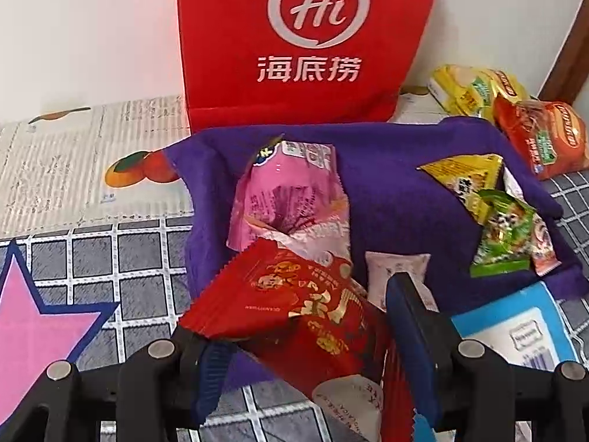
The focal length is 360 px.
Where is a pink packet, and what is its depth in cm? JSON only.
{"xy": [292, 204], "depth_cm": 25.7}
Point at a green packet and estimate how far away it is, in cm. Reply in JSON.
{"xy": [502, 239], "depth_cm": 27.9}
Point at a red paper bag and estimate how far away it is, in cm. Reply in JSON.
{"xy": [304, 6], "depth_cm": 26.1}
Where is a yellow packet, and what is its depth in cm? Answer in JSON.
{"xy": [464, 175], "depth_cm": 32.7}
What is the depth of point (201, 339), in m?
0.081
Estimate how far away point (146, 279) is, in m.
0.248
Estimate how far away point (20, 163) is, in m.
0.296
